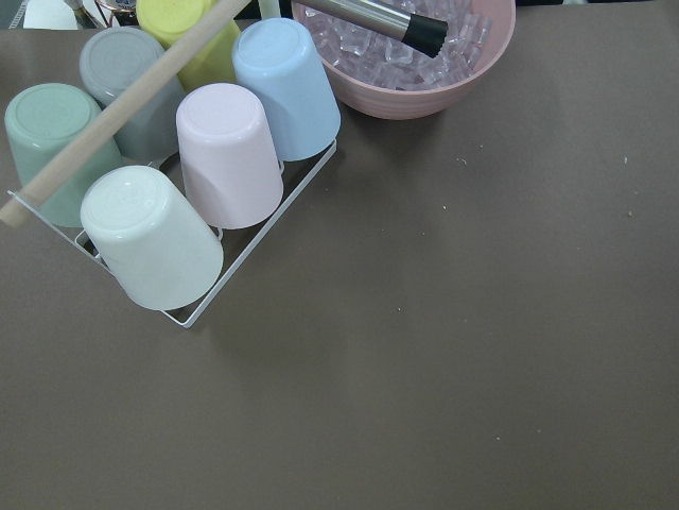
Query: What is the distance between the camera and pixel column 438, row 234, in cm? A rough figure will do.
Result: 47 centimetres.
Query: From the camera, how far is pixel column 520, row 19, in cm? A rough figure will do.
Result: 55 centimetres.
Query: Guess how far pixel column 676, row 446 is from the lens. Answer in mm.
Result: 411 millimetres.
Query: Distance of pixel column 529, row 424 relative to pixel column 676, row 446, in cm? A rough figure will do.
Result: 12 centimetres.
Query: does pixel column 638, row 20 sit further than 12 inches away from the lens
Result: Yes.
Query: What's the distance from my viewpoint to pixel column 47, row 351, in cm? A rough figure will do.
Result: 42 centimetres.
